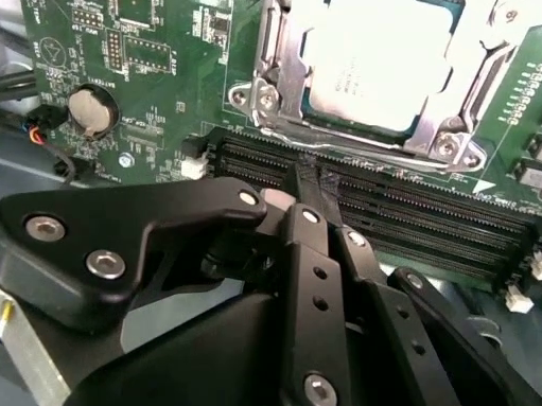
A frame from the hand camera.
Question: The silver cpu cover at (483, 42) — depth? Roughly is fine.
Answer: 13 cm, roughly.

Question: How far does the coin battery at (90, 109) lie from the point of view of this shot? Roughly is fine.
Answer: Its depth is about 19 cm.

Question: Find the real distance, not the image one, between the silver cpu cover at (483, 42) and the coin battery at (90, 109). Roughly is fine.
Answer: About 16 cm, straight-line.

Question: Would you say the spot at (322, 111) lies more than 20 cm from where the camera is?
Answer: No

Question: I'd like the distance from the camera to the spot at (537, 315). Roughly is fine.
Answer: About 19 cm.

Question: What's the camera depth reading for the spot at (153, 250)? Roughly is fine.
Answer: Somewhere near 9 cm.

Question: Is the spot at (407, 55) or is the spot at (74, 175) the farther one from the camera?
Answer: the spot at (74, 175)

